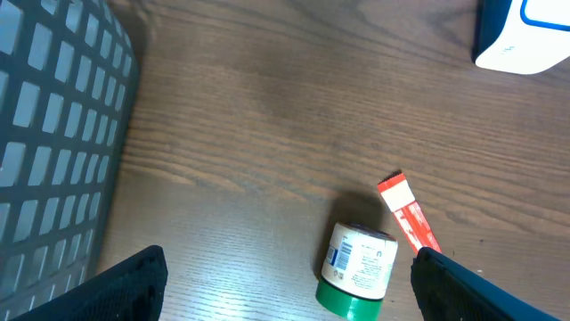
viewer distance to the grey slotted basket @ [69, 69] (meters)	0.20
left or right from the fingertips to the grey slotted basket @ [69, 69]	left
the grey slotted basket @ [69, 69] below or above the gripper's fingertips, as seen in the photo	above
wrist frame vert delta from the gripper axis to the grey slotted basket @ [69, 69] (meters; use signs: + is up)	+0.04
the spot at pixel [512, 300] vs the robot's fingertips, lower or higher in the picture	lower
